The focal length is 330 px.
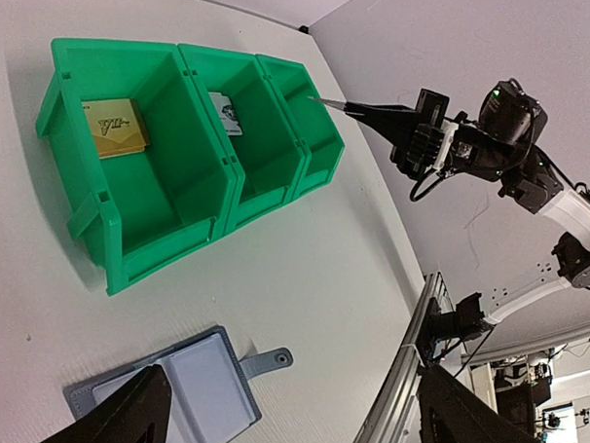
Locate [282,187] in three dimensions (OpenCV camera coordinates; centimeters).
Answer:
(-1.4, -3.9, 37.6)

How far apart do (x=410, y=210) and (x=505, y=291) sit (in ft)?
1.093

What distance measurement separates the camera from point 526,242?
2.251ft

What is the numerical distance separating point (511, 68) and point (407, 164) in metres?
0.503

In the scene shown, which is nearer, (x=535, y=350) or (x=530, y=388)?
(x=535, y=350)

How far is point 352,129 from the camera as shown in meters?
0.741

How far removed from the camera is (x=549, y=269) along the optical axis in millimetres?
478

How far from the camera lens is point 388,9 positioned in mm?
683

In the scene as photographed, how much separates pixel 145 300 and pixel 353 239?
388 millimetres

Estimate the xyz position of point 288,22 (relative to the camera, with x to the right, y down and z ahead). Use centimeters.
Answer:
(-1.5, -49.6, 73.0)

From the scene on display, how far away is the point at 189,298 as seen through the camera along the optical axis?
28.7 centimetres

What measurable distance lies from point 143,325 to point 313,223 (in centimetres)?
29.5

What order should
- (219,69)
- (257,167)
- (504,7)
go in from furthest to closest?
(504,7) > (257,167) > (219,69)

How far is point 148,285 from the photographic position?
0.258 metres

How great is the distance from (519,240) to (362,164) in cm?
44.4

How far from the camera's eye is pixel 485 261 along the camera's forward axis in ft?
2.485

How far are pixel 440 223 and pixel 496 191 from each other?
166 mm

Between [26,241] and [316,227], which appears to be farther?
[316,227]

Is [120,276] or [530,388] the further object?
[530,388]

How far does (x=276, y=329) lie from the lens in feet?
1.170

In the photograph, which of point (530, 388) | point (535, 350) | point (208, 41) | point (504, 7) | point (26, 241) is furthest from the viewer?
point (530, 388)

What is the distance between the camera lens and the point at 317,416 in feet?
1.173

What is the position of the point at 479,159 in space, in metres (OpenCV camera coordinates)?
(0.216, -0.072, 0.343)
